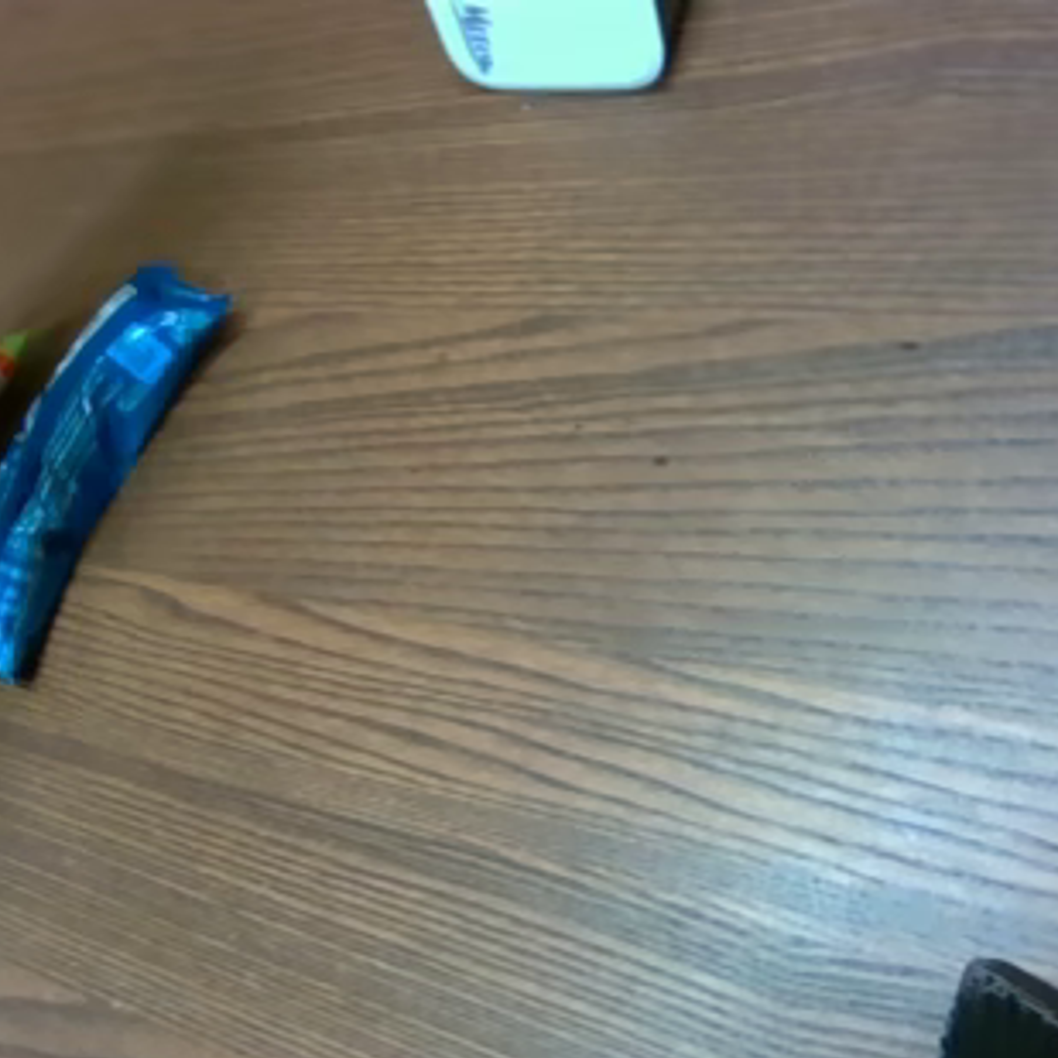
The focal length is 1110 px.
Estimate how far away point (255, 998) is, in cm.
39.0
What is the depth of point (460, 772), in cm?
37.7
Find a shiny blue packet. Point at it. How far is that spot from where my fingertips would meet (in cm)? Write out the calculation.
Where the fingertips would meet: at (398, 1019), depth: about 9.5 cm
Shiny blue packet: at (63, 467), depth: about 45.7 cm
Ahead = object depth - fingertip depth = 45.7 - 9.5 = 36.2 cm
Right of the fingertips: about -13.9 cm
Down from the fingertips: about -9.4 cm
Straight-line distance = sqrt(ahead^2 + right^2 + down^2) = sqrt(36.2^2 + (-13.9)^2 + (-9.4)^2) = 39.9 cm
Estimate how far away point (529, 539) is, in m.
0.39
